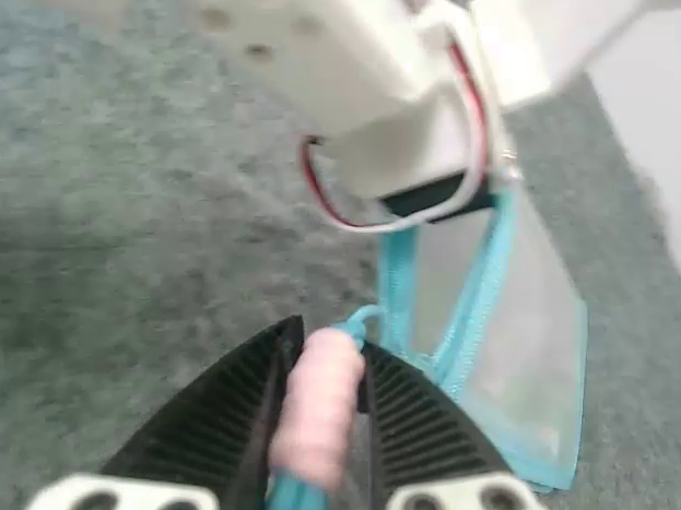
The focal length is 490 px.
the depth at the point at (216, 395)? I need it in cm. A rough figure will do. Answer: roughly 10 cm
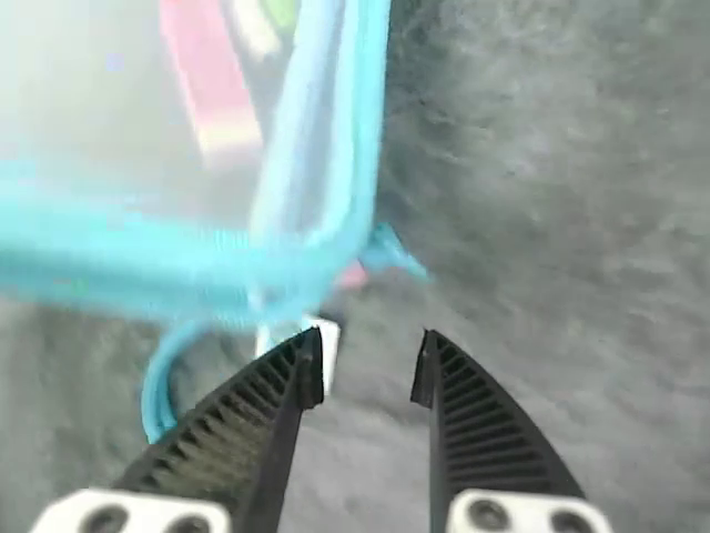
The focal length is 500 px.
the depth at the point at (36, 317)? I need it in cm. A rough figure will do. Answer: roughly 20 cm
